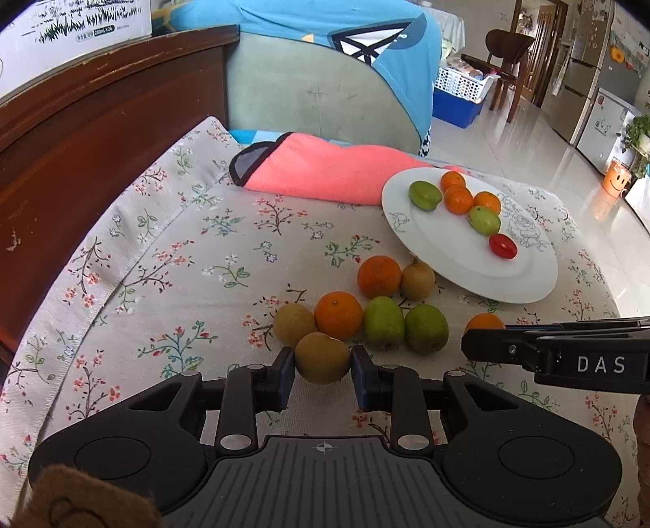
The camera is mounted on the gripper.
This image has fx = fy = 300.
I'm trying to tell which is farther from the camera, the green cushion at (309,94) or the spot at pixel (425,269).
green cushion at (309,94)
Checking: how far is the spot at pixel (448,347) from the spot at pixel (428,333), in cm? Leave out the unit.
3
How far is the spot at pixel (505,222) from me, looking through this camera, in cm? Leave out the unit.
31
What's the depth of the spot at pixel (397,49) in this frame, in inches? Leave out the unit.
12
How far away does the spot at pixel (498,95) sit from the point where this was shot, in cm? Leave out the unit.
198
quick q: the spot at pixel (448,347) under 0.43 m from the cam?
Yep.
